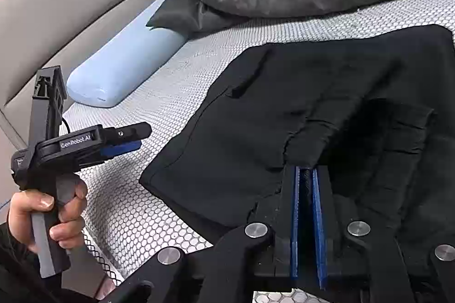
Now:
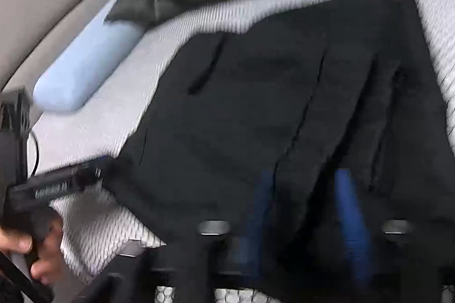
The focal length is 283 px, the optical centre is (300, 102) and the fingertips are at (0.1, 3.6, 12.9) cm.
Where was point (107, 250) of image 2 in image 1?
[135, 233]
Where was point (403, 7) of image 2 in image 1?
[443, 50]
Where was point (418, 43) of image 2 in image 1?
[454, 86]
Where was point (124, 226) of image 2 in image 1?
[158, 218]
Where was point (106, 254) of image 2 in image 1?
[134, 237]
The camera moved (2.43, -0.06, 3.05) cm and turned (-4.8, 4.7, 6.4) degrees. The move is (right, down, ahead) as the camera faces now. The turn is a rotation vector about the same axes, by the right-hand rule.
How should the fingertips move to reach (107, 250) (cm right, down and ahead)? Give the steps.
Same point in image 1: (135, 233)
Lens distortion: too large to triangulate
Estimated depth ≈ 22.2 cm
Right of the camera ≈ -21.0 cm
Down from the camera ≈ 16.0 cm
Offset = (right, down, depth) - fingertips = (-21.0, 16.0, 22.2) - (0.1, 3.6, 12.9) = (-21.1, 12.4, 9.3) cm
Between the fingers? no
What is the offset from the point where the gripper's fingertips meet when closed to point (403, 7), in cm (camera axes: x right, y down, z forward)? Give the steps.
Same point in image 1: (443, 50)
Lens distortion: too large to triangulate
Estimated depth ≈ 23.7 cm
Right of the camera ≈ 9.5 cm
Down from the camera ≈ -8.8 cm
Offset = (right, down, depth) - fingertips = (9.5, -8.8, 23.7) - (0.1, 3.6, 12.9) = (9.4, -12.4, 10.8) cm
Between the fingers? no
